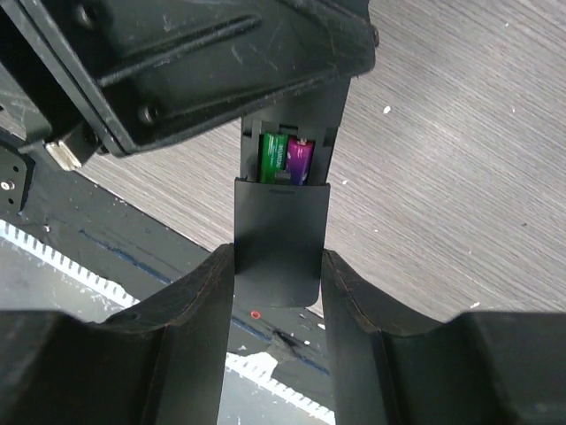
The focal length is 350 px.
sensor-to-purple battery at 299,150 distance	13.2 centimeters
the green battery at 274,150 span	1.9 centimeters
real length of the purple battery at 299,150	1.8 centimeters
